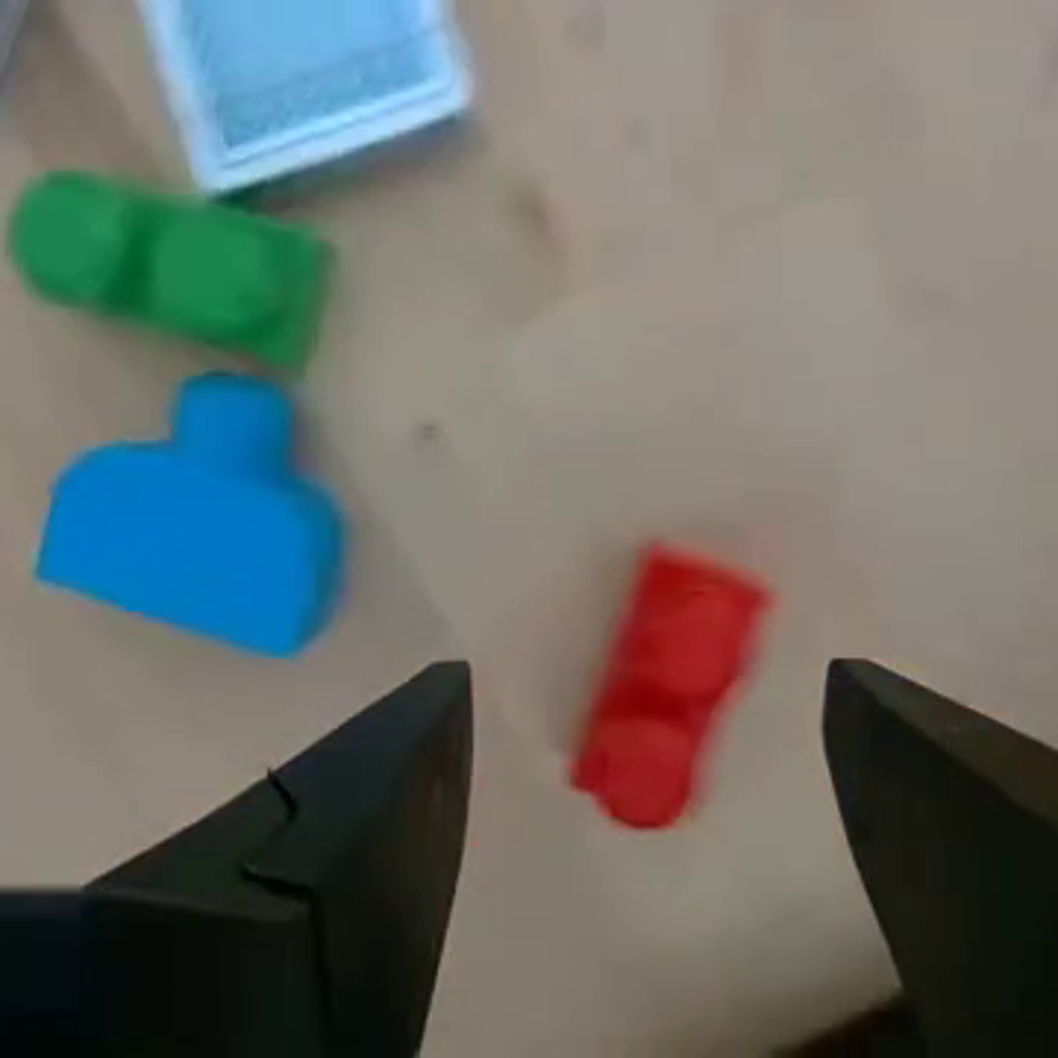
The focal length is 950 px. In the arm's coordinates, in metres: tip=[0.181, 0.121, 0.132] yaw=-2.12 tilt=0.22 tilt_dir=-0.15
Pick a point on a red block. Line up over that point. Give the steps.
Red block: pixel (697, 606)
Spot straight below the gripper: (641, 527)
Error right in the image ≈ 0.013 m
Error up in the image ≈ -0.014 m
Image right, in the arm's axes = (cos(yaw), sin(yaw)) = (cos(-2.12), sin(-2.12)) = (-0.522, -0.853)
Image up, in the arm's axes = (-sin(yaw), cos(yaw)) = (0.853, -0.522)
Move = error right × image right + error up × image up = 0.013 × (-0.522, -0.853) + (-0.014) × (0.853, -0.522) = (-0.019, -0.004) m
New position = tip + move = (0.181, 0.121) + (-0.019, -0.004) = (0.162, 0.117) m
Distance to move = √((-0.019)² + (-0.004)²) = 0.019 m
Lined up before the move (within 0.02 m)? 0.019 < 0.02, so yes
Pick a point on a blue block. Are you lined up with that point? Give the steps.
Blue block: pixel (192, 533)
Spot straight below the gripper: (641, 527)
Error right in the image ≈ -0.101 m
Error up in the image ≈ 0.003 m
Image right, in the arm's axes = (cos(yaw), sin(yaw)) = (cos(-2.12), sin(-2.12)) = (-0.522, -0.853)
Image up, in the arm's axes = (-sin(yaw), cos(yaw)) = (0.853, -0.522)
Move = error right × image right + error up × image up = -0.101 × (-0.522, -0.853) + 0.003 × (0.853, -0.522) = (0.055, 0.085) m
New position = tip + move = (0.181, 0.121) + (0.055, 0.085) = (0.236, 0.206) m
Distance to move = √(0.055² + 0.085²) = 0.101 m
Lined up (within 0.02 m)? 0.101 ≥ 0.02, so no
